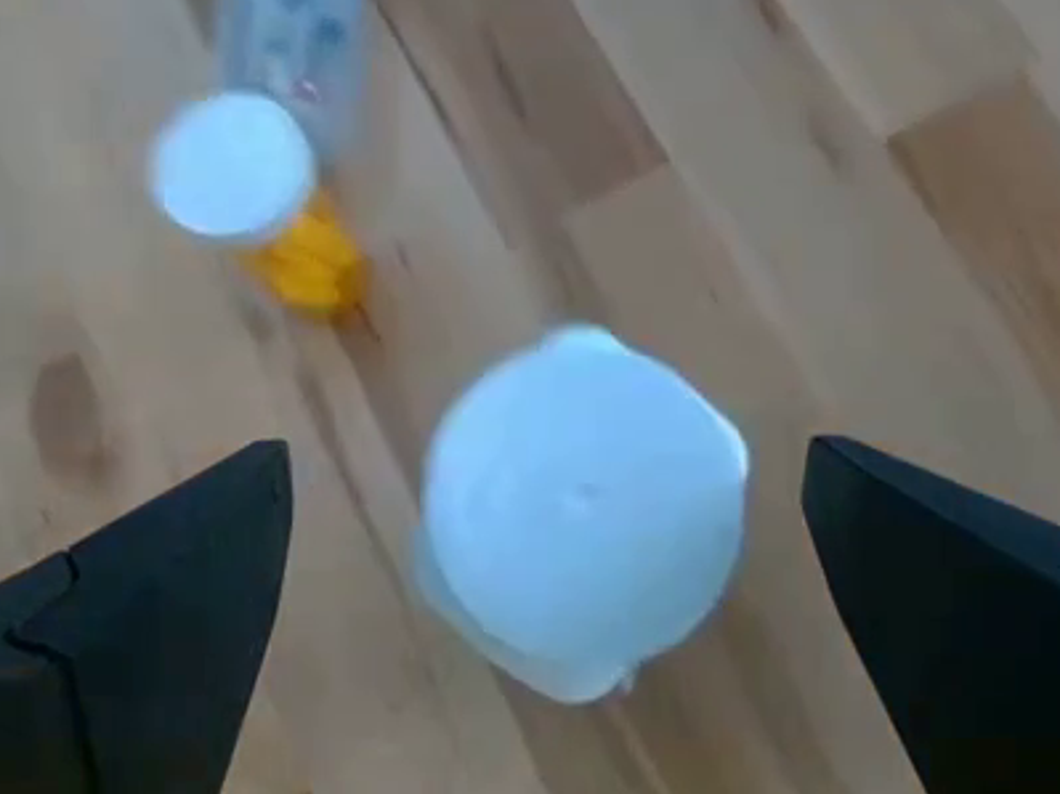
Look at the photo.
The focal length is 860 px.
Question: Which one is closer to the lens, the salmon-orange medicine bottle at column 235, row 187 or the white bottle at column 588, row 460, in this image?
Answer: The white bottle

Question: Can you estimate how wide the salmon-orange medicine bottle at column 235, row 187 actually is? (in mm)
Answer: 21 mm

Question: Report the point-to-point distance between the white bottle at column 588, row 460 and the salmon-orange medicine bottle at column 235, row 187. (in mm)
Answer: 77 mm

